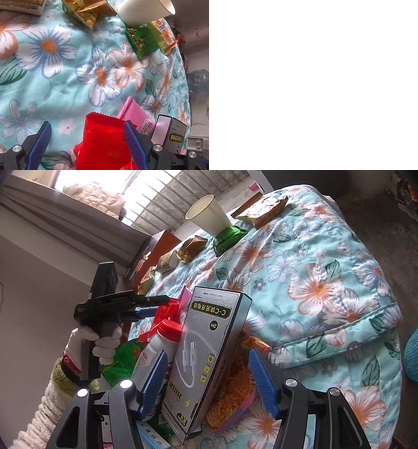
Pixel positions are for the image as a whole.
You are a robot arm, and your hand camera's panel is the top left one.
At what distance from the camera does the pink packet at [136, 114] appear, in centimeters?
14.9 cm
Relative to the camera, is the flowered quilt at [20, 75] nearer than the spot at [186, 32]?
yes
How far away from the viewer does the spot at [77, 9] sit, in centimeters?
13.8 cm
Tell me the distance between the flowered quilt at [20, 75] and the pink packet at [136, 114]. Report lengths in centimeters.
13.4 cm
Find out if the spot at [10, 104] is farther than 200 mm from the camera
no
